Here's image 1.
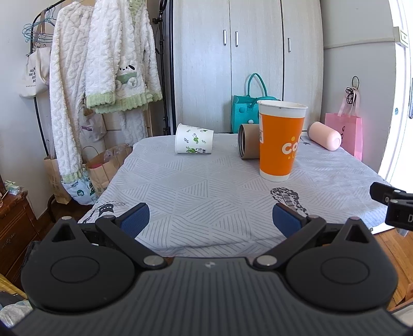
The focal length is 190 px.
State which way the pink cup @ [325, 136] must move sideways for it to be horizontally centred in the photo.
Left.
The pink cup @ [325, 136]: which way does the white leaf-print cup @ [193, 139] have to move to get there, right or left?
Right.
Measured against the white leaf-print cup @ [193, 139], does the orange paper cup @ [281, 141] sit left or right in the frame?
Right.
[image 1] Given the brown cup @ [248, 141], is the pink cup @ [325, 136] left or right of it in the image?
Right.
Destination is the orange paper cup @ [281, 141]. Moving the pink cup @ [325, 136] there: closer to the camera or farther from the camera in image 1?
Closer.
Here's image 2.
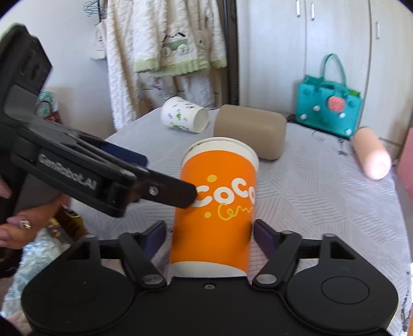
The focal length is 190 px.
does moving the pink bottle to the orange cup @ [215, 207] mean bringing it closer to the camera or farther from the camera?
Closer.
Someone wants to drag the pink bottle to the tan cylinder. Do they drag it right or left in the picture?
Left.
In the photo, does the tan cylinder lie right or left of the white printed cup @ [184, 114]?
Right.
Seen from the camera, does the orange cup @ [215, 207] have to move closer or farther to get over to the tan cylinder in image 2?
Farther.
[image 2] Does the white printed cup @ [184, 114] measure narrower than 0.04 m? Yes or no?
No.
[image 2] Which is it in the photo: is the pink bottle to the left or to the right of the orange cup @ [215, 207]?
Right.
